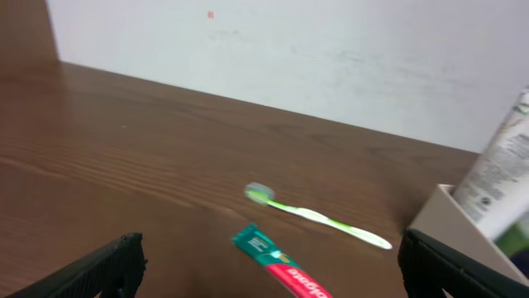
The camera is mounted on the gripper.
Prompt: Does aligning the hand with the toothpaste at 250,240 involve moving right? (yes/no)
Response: no

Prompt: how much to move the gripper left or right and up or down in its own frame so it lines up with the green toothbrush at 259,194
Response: 0.3 inches to the left, then 5.3 inches down

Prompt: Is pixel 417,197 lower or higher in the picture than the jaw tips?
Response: higher

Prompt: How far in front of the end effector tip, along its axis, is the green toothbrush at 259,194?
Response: roughly 8.7 inches

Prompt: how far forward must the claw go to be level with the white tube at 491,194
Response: roughly 5.1 inches

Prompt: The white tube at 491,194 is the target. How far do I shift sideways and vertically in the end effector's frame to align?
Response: 8.1 inches to the right, then 2.8 inches down

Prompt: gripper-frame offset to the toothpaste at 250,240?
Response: 0.6 inches to the left, then 5.6 inches down, then 5.7 inches forward

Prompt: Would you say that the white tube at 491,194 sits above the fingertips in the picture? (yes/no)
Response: yes

